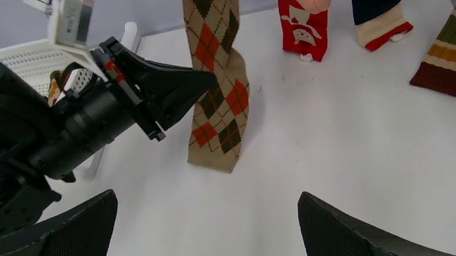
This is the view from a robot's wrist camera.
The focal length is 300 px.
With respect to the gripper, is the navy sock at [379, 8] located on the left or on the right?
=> For alignment with the navy sock at [379, 8], the direction of travel is right.
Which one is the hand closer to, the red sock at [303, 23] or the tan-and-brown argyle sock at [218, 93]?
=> Of the two candidates, the red sock at [303, 23] and the tan-and-brown argyle sock at [218, 93], the one nearest the TCP is the tan-and-brown argyle sock.
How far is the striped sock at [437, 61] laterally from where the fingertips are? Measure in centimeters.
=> The horizontal offset in the image from the tool tip to the striped sock at [437, 61] is 30.6 cm to the right.
